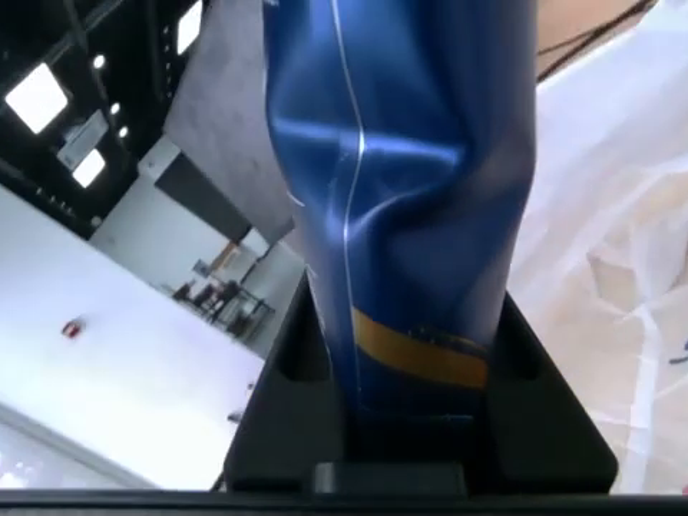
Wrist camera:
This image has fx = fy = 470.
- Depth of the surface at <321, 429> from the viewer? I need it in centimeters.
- Around 7.0 cm
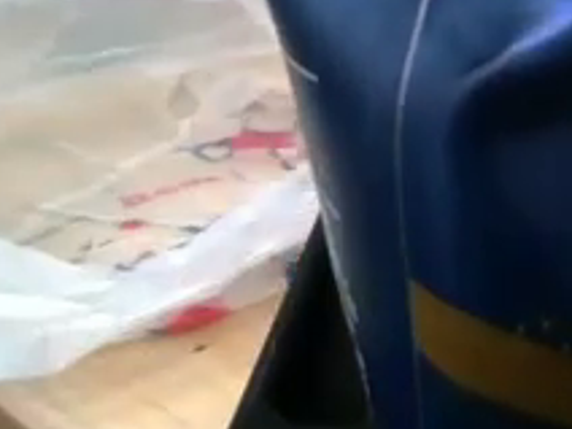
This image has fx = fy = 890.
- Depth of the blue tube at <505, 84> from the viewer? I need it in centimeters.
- Around 5.0 cm
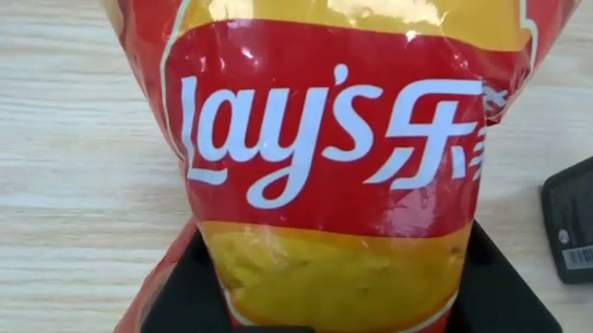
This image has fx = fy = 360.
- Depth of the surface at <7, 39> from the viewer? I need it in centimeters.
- Around 25.3 cm
